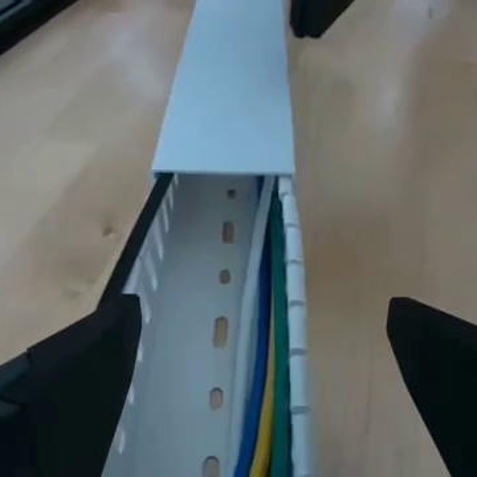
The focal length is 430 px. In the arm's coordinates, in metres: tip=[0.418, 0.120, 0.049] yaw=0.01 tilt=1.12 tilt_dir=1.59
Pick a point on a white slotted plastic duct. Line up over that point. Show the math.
White slotted plastic duct: at (221, 252)
Spot straight below the gripper: (263, 394)
Gap right in the image: about -0.014 m
Gap up in the image: about 0.061 m
Image right, in the arm's axes = (cos(yaw), sin(yaw)) = (cos(0.01), sin(0.01)) = (1.000, 0.010)
Image up, in the arm's axes = (-sin(yaw), cos(yaw)) = (-0.010, 1.000)
Move = gap right * image right + gap up * image up = -0.014 * (1.000, 0.010) + 0.061 * (-0.010, 1.000) = (-0.015, 0.061) m
Target = tip + move = (0.418, 0.120) + (-0.015, 0.061) = (0.403, 0.181) m
Length of the move = sqrt((-0.015)^2 + 0.061^2) = 0.063 m
Already lined up (within 0.02 m)? 0.063 >= 0.02, so no
